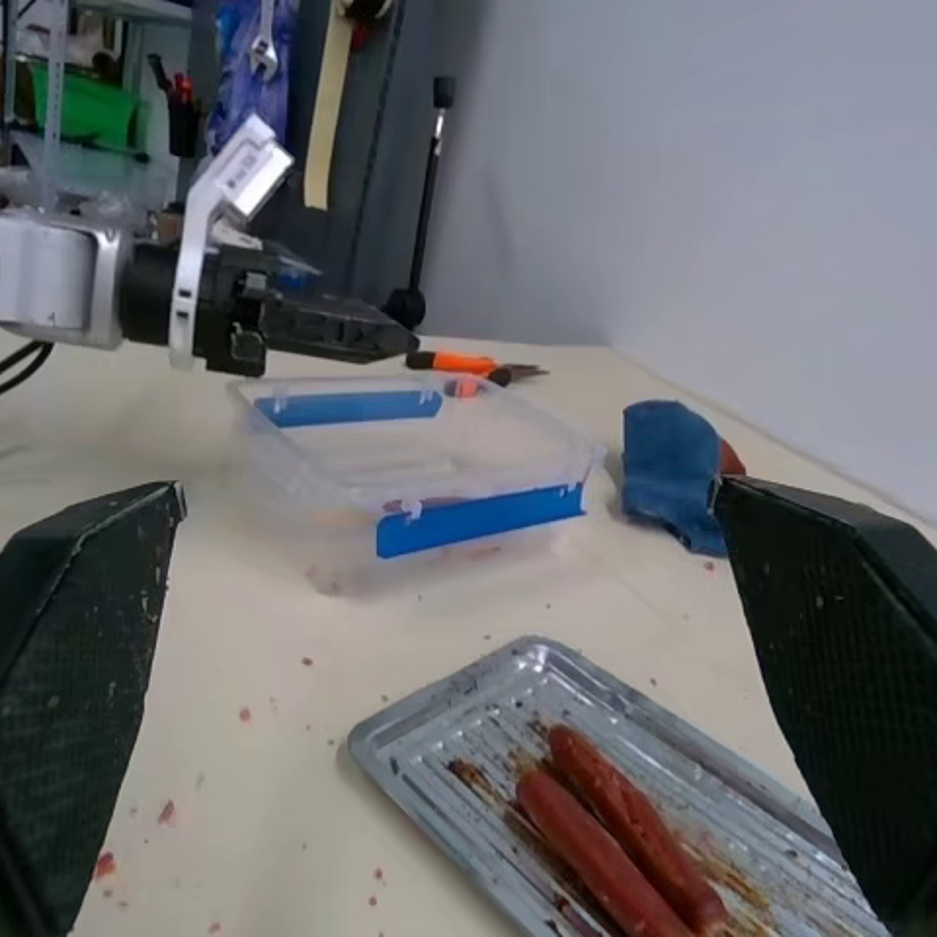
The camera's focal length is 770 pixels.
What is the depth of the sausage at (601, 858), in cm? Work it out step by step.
Physical size ≈ 1.8 cm
Endpoints: (579, 878), (618, 845)
Size in the image = √((618 - 579)² + (878 - 845)²) = 51 px
Depth = focal length × physical size / size in the image = 770 × 1.8 / 51 = 27.2 cm
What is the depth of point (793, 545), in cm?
8.2
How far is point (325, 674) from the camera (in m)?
0.349
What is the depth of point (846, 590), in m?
0.072
